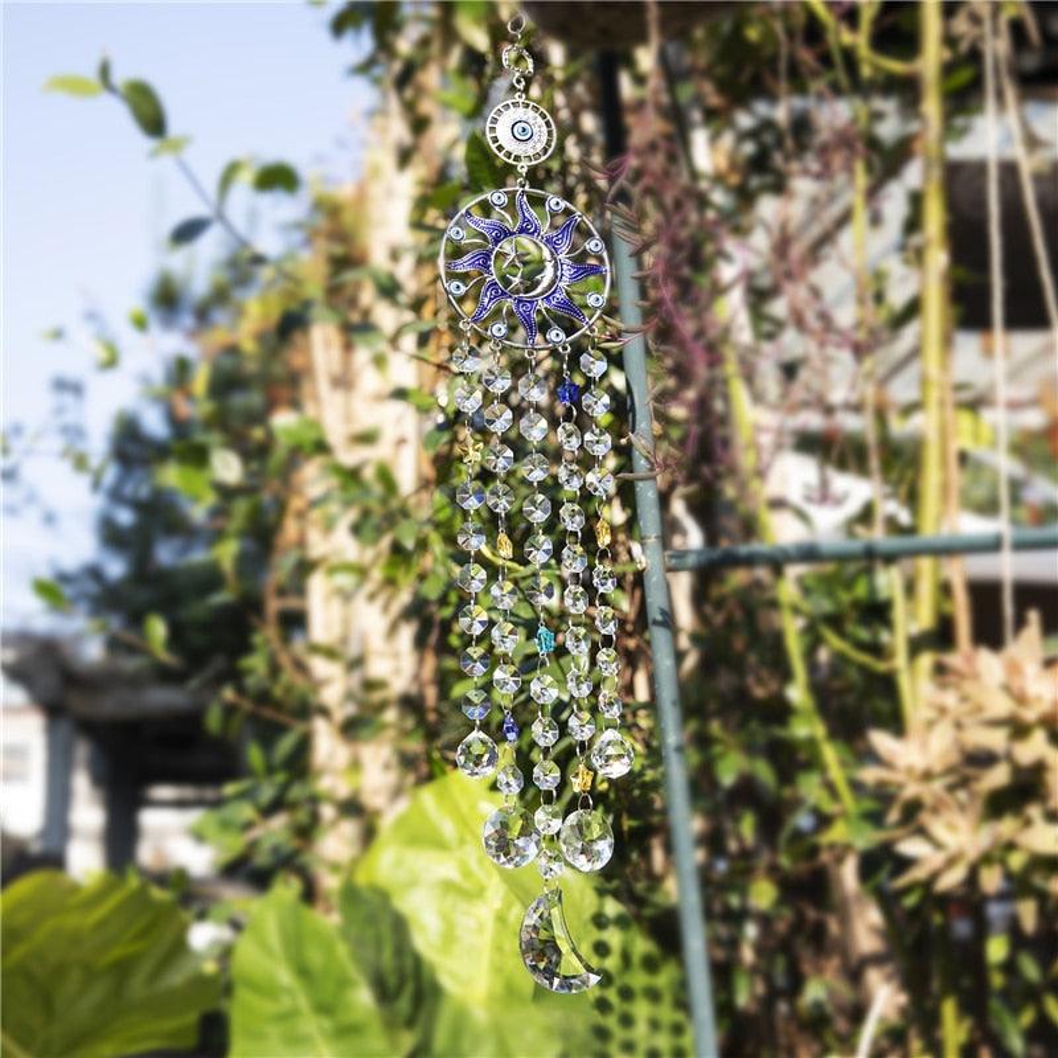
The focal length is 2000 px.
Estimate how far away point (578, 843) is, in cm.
93.3
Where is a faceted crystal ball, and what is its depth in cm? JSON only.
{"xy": [586, 840], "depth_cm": 93.3}
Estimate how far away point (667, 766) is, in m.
1.08
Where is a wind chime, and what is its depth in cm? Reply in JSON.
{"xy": [565, 593], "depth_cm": 96.5}
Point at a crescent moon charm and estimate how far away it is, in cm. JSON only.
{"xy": [553, 947], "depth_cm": 94.1}
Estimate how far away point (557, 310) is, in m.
0.99
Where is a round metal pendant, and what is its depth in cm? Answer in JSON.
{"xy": [524, 267], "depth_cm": 101.5}
